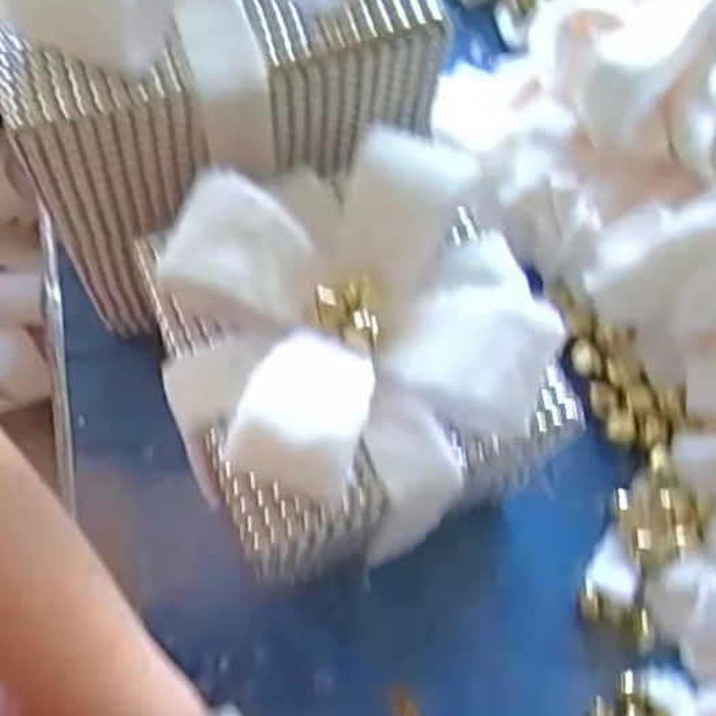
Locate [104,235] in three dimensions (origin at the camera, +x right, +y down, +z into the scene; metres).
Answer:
(-0.174, -0.084, 0.569)

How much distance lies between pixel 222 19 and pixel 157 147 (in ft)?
0.283

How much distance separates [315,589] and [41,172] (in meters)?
0.360

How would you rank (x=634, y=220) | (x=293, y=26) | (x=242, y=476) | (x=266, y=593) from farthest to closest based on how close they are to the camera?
1. (x=634, y=220)
2. (x=266, y=593)
3. (x=293, y=26)
4. (x=242, y=476)

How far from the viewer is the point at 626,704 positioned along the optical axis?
2.045 ft

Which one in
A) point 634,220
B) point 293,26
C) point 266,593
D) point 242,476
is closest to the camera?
point 242,476

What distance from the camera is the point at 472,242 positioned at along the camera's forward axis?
1.732 feet

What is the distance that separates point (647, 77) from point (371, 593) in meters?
0.476

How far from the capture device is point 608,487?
27.28 inches

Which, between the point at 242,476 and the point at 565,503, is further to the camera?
the point at 565,503

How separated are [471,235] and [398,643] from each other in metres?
0.315

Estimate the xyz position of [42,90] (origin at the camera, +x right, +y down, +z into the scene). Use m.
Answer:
(-0.184, -0.155, 0.483)

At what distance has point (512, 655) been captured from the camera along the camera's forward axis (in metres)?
0.639

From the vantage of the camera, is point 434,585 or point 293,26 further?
point 434,585

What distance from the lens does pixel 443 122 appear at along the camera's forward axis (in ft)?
2.549

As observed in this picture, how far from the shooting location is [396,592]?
0.649 m

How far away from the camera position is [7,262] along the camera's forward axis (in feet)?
4.216

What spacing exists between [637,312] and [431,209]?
272 millimetres

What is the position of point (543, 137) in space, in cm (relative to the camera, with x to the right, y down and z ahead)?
(15.6, -18.6, 73.0)

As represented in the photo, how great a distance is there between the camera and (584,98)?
0.741 metres

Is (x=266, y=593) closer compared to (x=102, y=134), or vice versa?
(x=102, y=134)

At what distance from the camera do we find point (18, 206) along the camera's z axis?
1.280 metres

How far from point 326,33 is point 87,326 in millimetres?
346
